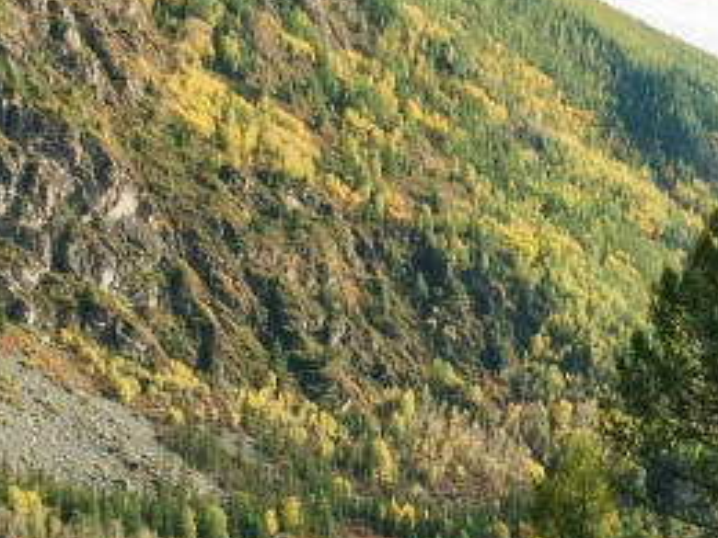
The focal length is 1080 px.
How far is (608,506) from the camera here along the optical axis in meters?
42.5

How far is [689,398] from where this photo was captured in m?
25.6

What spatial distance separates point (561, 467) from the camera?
145 ft

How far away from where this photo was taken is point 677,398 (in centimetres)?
2576

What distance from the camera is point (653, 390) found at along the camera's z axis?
25976mm

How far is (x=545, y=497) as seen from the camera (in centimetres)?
4308
